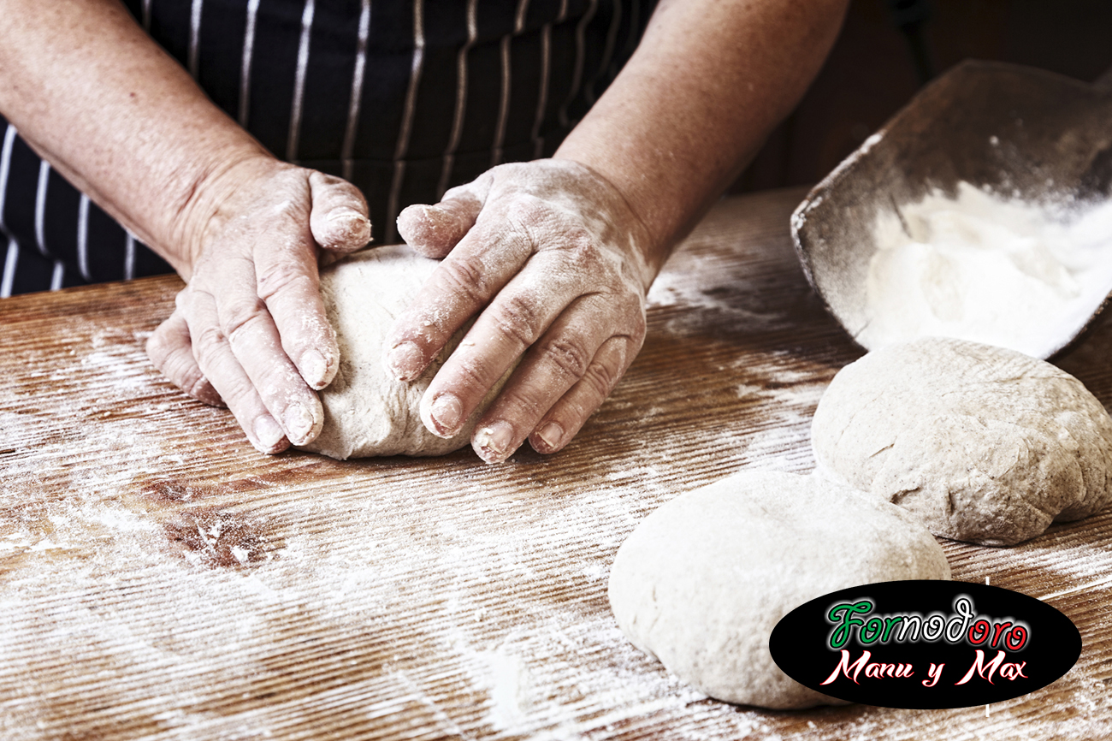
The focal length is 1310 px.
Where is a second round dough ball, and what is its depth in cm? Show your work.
Location: (753, 575)
Edge pixels: (619, 625), (913, 518)
Size in pixels = sqrt((913 - 619)^2 + (625 - 518)^2) = 313 px
Real size ≈ 15.0 cm
Depth = focal length * real size / size in pixels = 1310 * 15.0 / 313 = 62.8 cm
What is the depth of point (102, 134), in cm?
87.3
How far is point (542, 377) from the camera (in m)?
0.747
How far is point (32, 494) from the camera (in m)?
0.723
